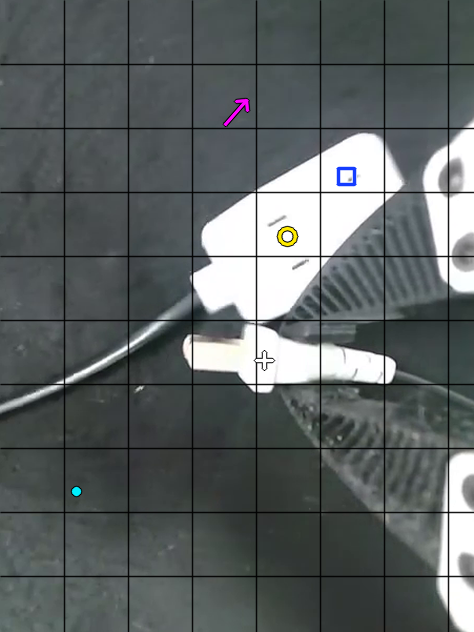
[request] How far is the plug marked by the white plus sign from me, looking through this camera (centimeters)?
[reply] 11.4 cm.
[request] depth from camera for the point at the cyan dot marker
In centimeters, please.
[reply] 13.2 cm.
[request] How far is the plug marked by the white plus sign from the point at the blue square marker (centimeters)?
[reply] 5.3 cm.
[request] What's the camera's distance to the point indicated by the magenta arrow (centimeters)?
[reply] 13.5 cm.
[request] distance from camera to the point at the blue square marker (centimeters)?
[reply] 12.5 cm.
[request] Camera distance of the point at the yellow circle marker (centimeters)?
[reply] 12.6 cm.
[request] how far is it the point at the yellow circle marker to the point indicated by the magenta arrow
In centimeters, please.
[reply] 4.1 cm.
